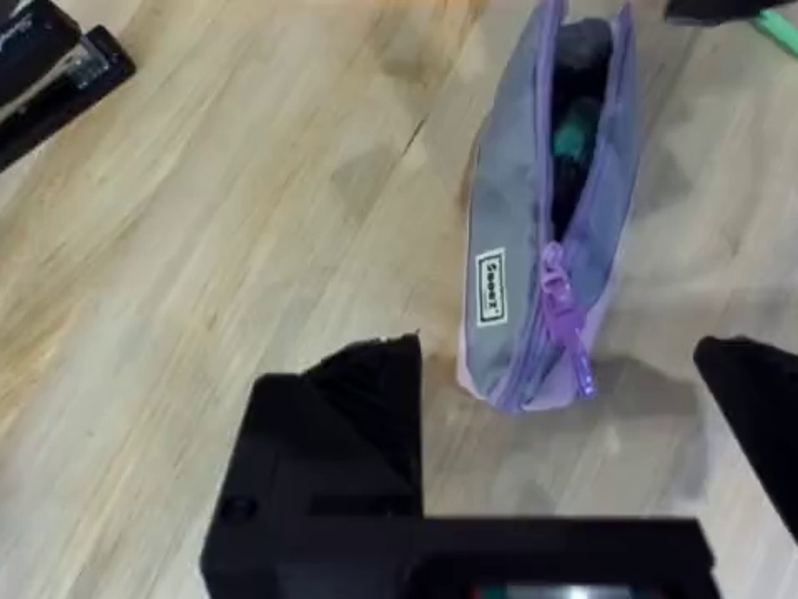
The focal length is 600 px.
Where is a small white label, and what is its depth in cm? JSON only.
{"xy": [491, 258], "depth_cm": 31.4}
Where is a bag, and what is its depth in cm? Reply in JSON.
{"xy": [521, 306], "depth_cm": 29.2}
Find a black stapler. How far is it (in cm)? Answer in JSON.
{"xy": [45, 69], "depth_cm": 39.1}
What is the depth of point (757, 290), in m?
0.358
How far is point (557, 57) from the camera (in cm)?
36.3
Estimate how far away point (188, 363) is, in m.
0.382
